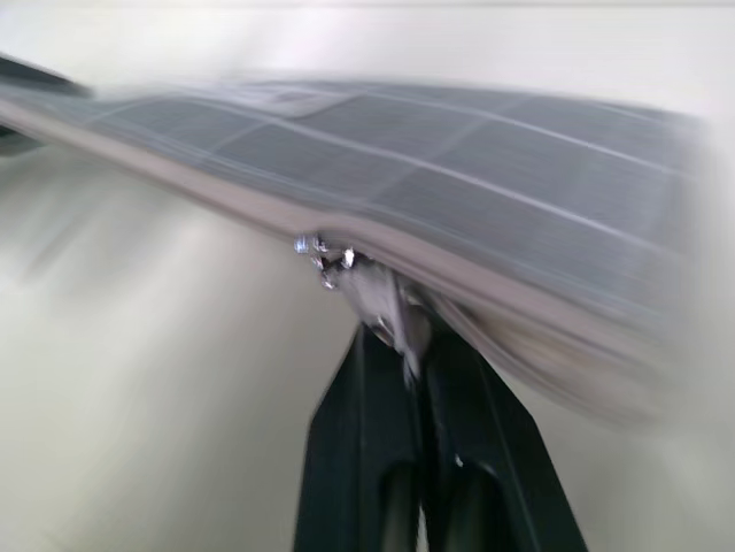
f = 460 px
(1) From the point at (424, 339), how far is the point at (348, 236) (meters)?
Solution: 0.021 m.
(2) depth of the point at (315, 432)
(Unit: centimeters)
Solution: 6.3 cm.
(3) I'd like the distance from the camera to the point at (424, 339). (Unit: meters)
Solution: 0.071 m.
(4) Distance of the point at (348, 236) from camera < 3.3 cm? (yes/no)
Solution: No.
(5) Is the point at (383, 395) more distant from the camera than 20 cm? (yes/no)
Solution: No.
